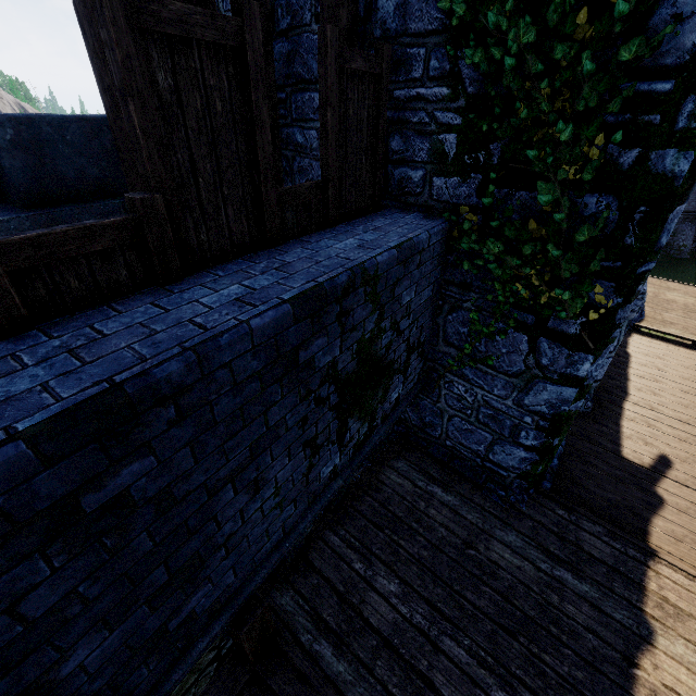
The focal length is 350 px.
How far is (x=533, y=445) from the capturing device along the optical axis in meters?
5.07

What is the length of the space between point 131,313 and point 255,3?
7.57 feet

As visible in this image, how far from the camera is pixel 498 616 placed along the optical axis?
4219 mm

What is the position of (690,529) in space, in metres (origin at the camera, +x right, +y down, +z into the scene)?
(5.20, 2.75, 5.29)

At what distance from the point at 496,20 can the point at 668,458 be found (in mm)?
7493

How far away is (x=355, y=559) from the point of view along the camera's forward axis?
473 centimetres

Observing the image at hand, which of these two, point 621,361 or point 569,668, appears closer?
point 569,668

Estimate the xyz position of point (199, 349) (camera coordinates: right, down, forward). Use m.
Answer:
(-0.81, 0.01, 1.91)

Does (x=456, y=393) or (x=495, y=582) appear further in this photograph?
(x=456, y=393)

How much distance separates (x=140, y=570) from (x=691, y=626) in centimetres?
608

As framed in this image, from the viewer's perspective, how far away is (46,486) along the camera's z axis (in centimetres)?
147

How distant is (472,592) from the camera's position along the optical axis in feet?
14.5

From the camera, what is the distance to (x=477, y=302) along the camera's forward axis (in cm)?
467

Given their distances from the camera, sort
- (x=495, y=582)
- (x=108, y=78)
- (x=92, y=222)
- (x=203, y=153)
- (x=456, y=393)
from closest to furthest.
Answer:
(x=92, y=222) < (x=203, y=153) < (x=108, y=78) < (x=495, y=582) < (x=456, y=393)

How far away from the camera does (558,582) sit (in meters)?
4.54

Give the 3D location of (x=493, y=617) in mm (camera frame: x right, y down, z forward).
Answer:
(1757, 3257, 4211)

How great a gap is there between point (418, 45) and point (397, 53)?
272mm

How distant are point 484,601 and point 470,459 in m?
2.07

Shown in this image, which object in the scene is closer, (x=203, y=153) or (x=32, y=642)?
(x=32, y=642)

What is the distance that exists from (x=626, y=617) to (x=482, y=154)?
227 inches

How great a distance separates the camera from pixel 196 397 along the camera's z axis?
197 centimetres

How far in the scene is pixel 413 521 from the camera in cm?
519

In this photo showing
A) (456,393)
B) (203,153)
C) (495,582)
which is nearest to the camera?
(203,153)
